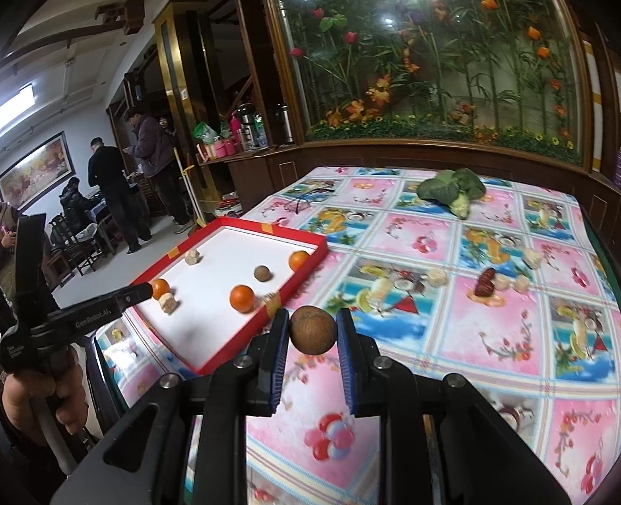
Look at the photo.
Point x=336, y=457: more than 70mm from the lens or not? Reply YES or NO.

YES

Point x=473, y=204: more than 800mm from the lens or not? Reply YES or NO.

NO

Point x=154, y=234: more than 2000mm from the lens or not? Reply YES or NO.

YES

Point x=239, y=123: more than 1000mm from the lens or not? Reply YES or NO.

YES

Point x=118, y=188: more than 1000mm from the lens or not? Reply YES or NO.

YES

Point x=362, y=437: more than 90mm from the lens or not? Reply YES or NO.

YES

